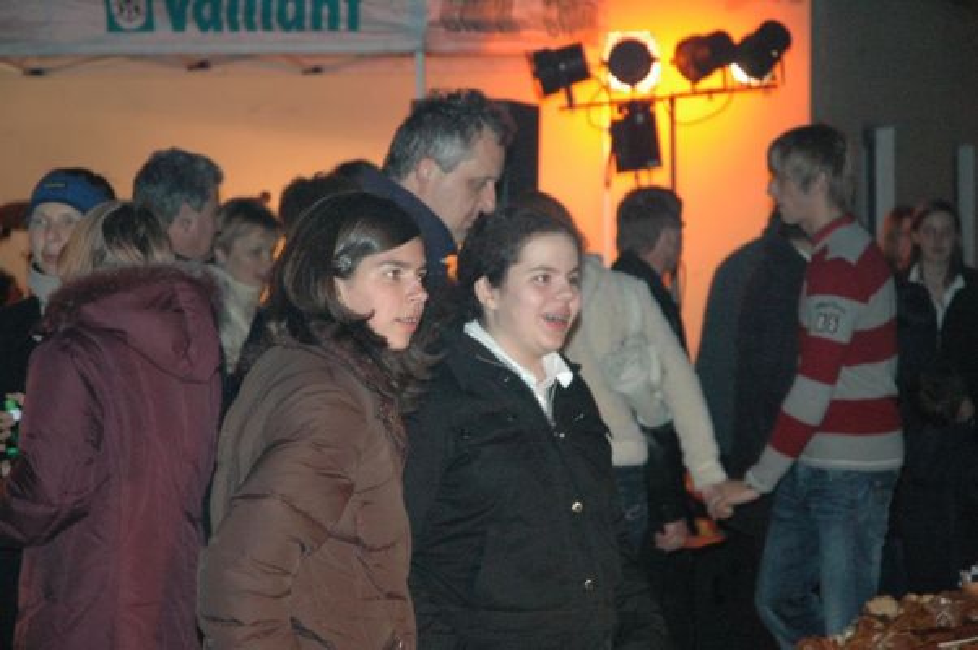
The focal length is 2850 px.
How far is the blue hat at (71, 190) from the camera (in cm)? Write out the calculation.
Opposite edges: (31, 193), (115, 196)
Real span ≈ 18.7 cm
Apparent span = √((115 − 31)² + (196 − 193)²) = 84 px
Distance from the camera = focal length × real span / apparent span = 2850 × 18.7 / 84 = 634.5 cm
